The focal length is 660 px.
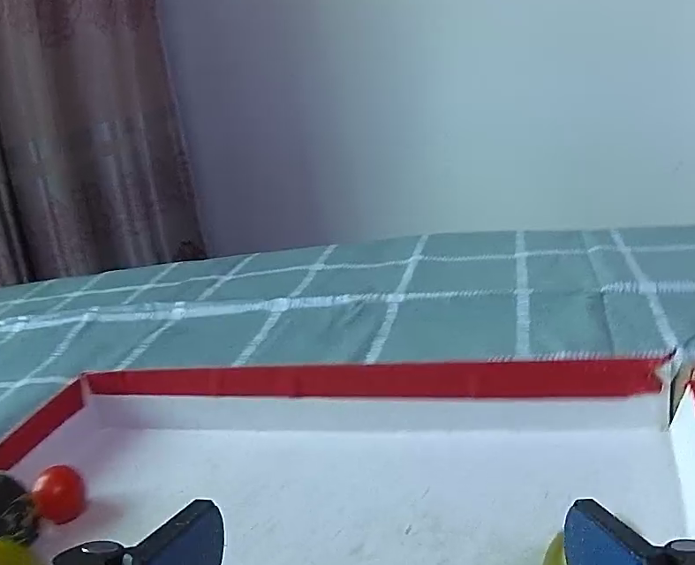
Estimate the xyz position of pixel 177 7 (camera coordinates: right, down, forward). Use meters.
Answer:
(-0.360, -0.580, 1.273)

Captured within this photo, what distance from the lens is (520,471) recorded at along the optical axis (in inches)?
10.19

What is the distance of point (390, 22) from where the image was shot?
109.2 cm

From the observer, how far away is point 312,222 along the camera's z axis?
1.304 m

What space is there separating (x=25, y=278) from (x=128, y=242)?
0.918 ft

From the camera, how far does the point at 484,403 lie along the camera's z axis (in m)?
0.289

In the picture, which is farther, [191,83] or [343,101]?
[191,83]

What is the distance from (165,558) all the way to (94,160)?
1268mm

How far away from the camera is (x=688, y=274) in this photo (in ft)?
1.449

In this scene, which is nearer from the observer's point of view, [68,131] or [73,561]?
[73,561]

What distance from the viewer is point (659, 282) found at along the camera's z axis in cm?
43.6

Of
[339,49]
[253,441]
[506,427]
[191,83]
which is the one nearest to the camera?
[506,427]

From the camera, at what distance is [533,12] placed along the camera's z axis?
97.3 centimetres

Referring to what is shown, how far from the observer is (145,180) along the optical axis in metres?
1.320

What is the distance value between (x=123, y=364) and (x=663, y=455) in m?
0.354

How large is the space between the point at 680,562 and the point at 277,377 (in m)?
0.253

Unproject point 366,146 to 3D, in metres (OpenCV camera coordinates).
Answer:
(0.032, -0.249, 1.197)

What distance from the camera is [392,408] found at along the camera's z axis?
0.302m

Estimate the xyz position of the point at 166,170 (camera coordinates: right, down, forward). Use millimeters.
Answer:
(-391, -245, 1384)

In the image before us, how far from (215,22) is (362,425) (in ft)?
3.756

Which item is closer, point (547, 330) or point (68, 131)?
point (547, 330)

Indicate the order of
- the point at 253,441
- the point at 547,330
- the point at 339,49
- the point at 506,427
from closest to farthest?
the point at 506,427 < the point at 253,441 < the point at 547,330 < the point at 339,49

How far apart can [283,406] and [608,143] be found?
851 mm
